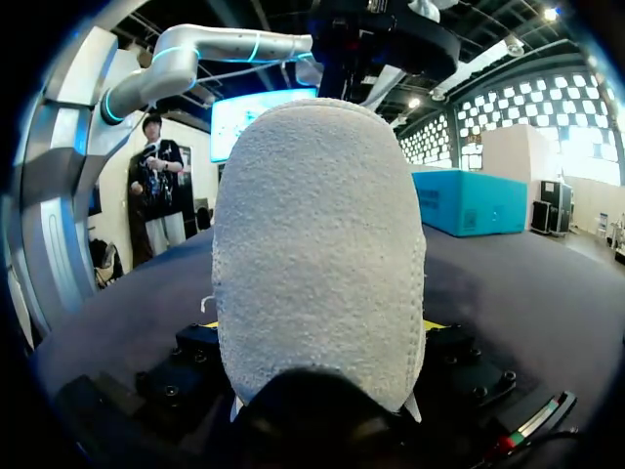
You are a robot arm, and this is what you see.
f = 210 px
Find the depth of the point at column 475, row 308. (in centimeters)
The range from the camera to the point at column 475, row 308 is 14.8 centimeters.

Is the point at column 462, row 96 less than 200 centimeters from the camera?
No

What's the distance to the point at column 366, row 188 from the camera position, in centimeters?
In this image, the depth of the point at column 366, row 188 is roughly 5.2 centimeters.

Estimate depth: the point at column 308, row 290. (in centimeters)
The point at column 308, row 290 is at a depth of 4.7 centimeters.

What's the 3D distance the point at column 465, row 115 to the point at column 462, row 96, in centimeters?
From the point at column 465, row 115 to the point at column 462, row 96 it is 61.2 centimeters.

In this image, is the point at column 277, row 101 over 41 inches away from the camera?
Yes

